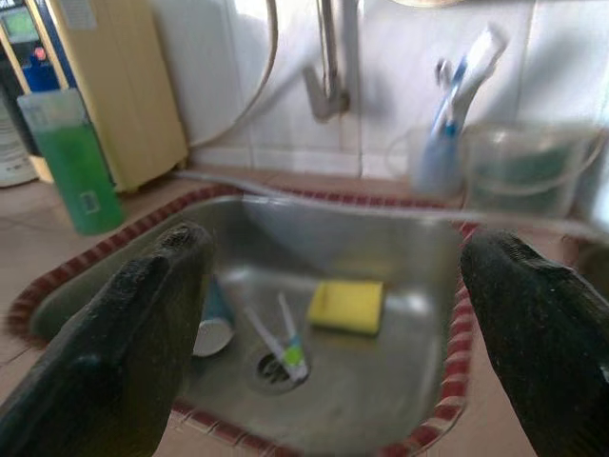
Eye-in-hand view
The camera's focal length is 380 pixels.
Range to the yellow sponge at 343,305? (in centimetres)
approximately 51.3 centimetres
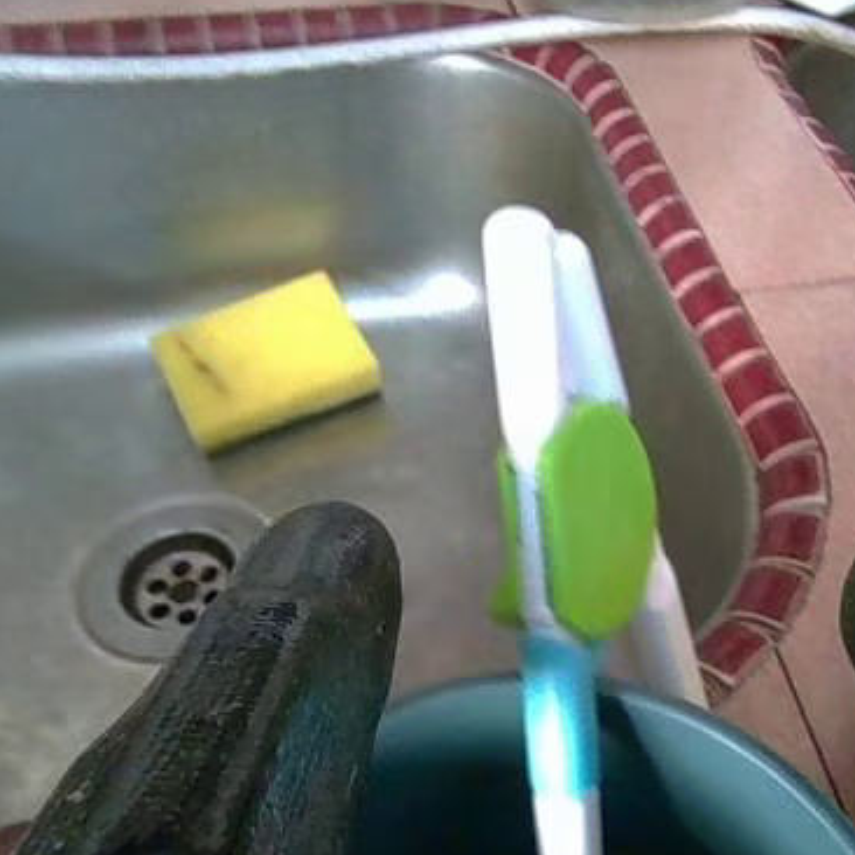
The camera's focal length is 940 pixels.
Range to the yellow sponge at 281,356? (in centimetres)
approximately 45.3 centimetres
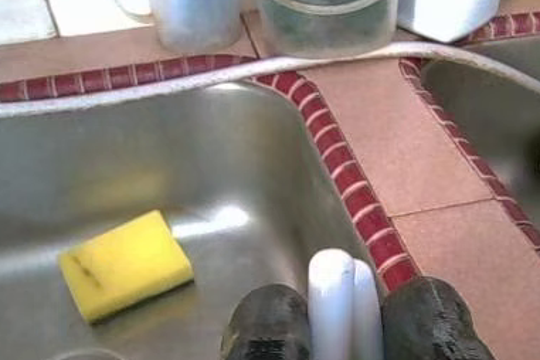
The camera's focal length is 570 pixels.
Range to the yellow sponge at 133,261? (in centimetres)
approximately 46.4 centimetres
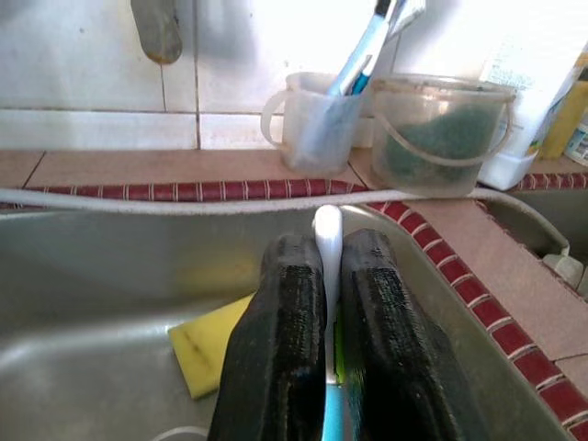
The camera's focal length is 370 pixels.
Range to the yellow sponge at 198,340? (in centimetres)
approximately 33.9 centimetres
